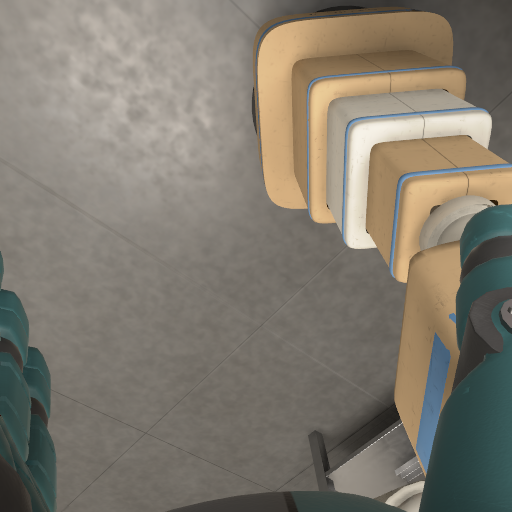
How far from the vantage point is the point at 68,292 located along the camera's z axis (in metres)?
1.730

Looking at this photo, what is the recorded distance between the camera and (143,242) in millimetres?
1645

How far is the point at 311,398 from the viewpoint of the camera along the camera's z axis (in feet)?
6.967

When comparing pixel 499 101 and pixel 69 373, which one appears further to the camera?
pixel 69 373

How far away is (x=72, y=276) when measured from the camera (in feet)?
5.563

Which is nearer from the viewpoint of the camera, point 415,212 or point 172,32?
point 415,212

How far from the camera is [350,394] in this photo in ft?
6.985

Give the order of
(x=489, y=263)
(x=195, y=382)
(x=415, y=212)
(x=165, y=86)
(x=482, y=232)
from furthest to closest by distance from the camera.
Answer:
1. (x=195, y=382)
2. (x=165, y=86)
3. (x=415, y=212)
4. (x=482, y=232)
5. (x=489, y=263)

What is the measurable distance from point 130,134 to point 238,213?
43.0 centimetres

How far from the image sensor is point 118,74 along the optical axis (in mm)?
1355

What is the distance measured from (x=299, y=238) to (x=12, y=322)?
154.3 centimetres

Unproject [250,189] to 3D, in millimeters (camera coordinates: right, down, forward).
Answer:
(-18, -221, 1572)

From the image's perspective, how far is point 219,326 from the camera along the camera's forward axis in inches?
73.50

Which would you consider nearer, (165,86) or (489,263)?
(489,263)

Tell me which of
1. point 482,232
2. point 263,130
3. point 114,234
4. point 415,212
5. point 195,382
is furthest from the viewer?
point 195,382

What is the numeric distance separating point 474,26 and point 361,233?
86.9 centimetres

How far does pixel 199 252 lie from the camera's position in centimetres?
168.3

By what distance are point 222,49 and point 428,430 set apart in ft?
3.886

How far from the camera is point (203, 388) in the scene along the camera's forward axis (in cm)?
203.9

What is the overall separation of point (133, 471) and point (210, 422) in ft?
1.655

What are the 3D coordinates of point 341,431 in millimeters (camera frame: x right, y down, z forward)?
(409, 840, 2259)

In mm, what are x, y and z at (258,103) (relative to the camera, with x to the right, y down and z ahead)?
(7, -407, 1260)

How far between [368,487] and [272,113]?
1705 millimetres
